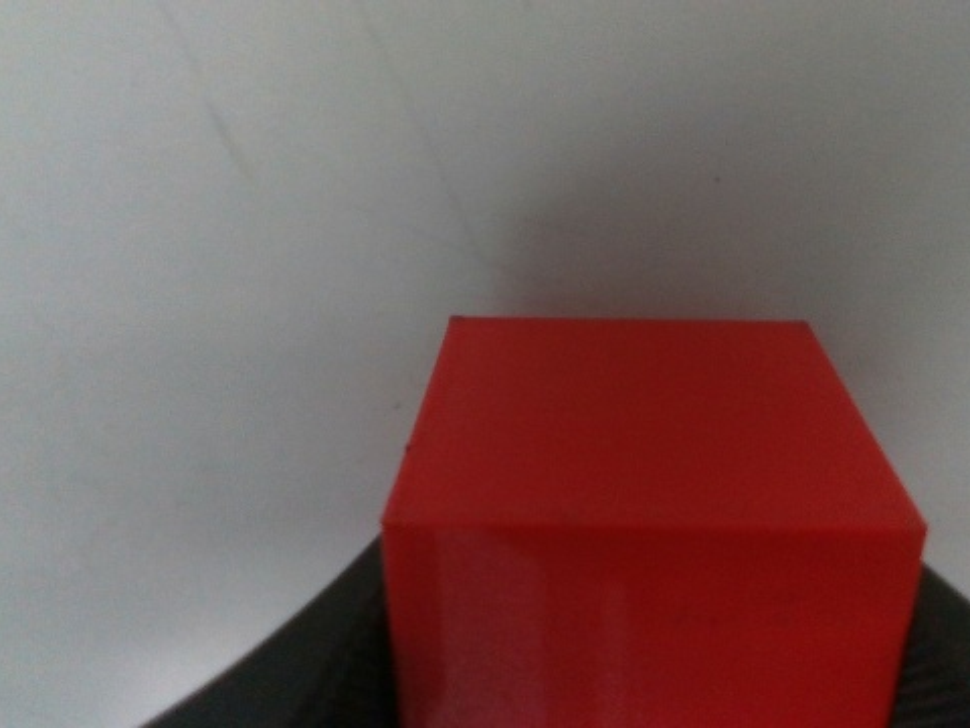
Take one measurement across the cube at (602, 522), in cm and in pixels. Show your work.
Actual span ~ 4.9 cm
Edge pixels: (382, 522), (922, 522)
Apparent span = 922 - 382 = 540 px
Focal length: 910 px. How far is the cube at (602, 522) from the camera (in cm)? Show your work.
Distance from the camera = focal length * actual span / apparent span = 910 * 4.9 / 540 = 8.3 cm
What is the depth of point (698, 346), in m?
0.116
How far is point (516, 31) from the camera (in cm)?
11.8
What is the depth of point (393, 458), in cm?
13.7
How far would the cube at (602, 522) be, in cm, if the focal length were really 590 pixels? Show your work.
Distance from the camera = focal length * actual span / apparent span = 590 * 4.9 / 540 = 5.4 cm
